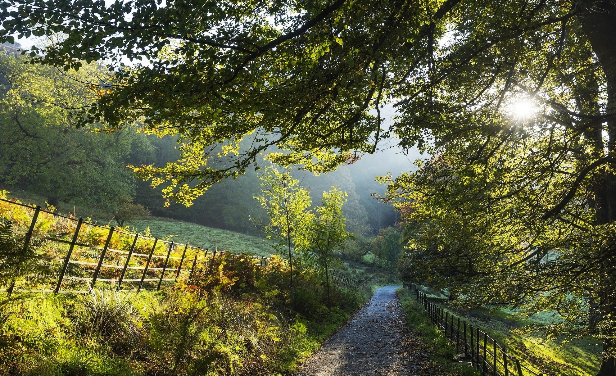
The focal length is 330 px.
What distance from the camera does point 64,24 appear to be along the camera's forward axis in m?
3.83

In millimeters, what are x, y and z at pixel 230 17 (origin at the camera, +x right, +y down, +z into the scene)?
(-1241, -2728, 5451)

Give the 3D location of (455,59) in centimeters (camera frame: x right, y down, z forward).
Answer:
(278, -240, 625)

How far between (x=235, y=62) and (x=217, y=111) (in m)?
1.03

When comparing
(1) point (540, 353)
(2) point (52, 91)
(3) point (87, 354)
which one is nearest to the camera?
(3) point (87, 354)

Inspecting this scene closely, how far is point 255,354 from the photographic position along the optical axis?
8.00 meters

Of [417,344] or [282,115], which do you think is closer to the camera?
[282,115]

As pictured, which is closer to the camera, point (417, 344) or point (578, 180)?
point (578, 180)

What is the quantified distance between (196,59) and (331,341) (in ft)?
35.6

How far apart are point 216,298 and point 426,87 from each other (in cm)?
696

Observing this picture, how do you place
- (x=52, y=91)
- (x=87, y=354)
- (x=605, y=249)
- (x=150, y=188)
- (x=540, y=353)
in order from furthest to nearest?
(x=150, y=188)
(x=52, y=91)
(x=540, y=353)
(x=605, y=249)
(x=87, y=354)

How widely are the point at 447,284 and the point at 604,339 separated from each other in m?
3.30

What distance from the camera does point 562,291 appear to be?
658cm

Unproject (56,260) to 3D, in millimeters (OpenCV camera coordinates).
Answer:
(-4829, 1405, 6497)

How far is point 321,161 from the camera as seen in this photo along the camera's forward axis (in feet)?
27.4

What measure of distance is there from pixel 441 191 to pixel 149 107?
6430 mm

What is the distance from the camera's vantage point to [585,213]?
1019 cm

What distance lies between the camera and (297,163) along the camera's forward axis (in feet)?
27.1

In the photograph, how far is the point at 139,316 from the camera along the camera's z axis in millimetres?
6490

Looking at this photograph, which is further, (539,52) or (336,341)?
(336,341)

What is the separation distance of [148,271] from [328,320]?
8205 millimetres

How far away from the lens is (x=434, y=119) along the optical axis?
6612mm

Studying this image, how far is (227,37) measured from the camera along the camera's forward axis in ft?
14.4
